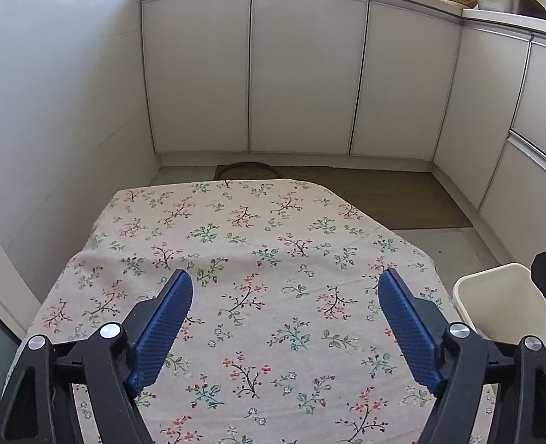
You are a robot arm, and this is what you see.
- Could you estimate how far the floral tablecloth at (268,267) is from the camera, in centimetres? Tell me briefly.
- The range from the camera to the floral tablecloth at (268,267) is 40.3 cm.
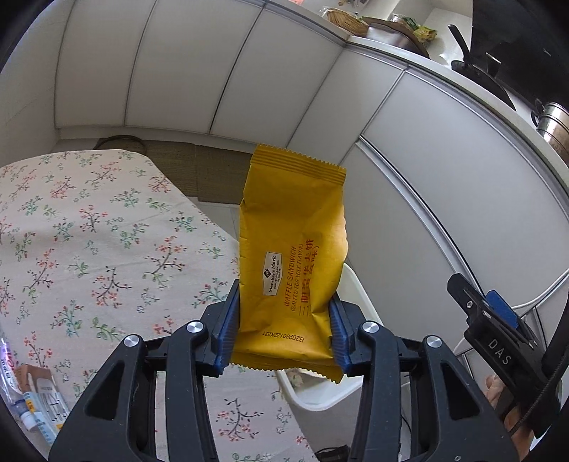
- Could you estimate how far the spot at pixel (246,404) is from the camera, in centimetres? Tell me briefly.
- The range from the camera to the spot at pixel (246,404) is 18.5 cm.
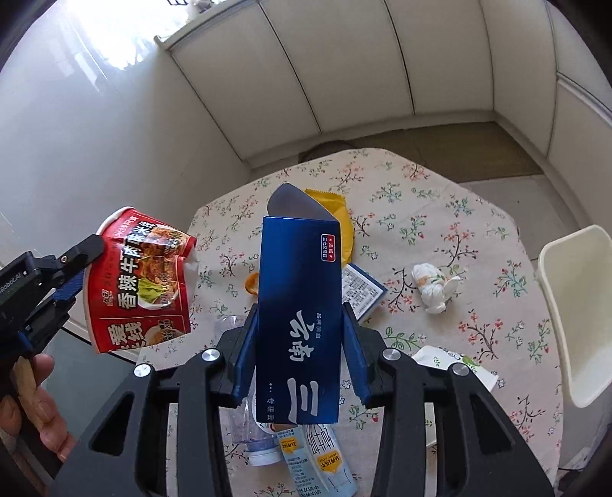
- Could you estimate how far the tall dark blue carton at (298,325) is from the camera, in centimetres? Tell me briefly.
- The range from the camera to the tall dark blue carton at (298,325) is 10.3 cm.
